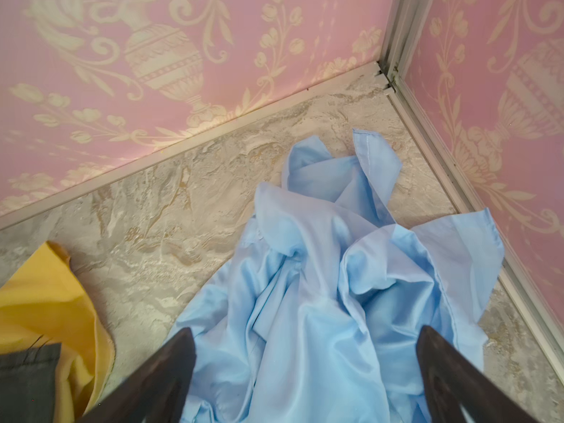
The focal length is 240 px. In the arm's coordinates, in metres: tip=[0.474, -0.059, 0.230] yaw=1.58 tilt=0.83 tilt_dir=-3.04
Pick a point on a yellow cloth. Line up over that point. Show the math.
Yellow cloth: at (41, 302)
Going straight down, the gripper lands at: (314, 318)
Gap right in the picture: about -0.346 m
Gap up in the picture: about 0.012 m
Picture right, in the arm's axes = (cos(yaw), sin(yaw)) = (cos(1.58), sin(1.58)) = (-0.009, 1.000)
Picture up, in the arm's axes = (-sin(yaw), cos(yaw)) = (-1.000, -0.009)
Move = gap right * picture right + gap up * picture up = -0.346 * (-0.009, 1.000) + 0.012 * (-1.000, -0.009) = (-0.009, -0.346) m
New position = tip + move = (0.474, -0.059) + (-0.009, -0.346) = (0.465, -0.405) m
Length of the move = sqrt((-0.009)^2 + (-0.346)^2) = 0.346 m
Already lined up (within 0.02 m)? 0.346 >= 0.02, so no
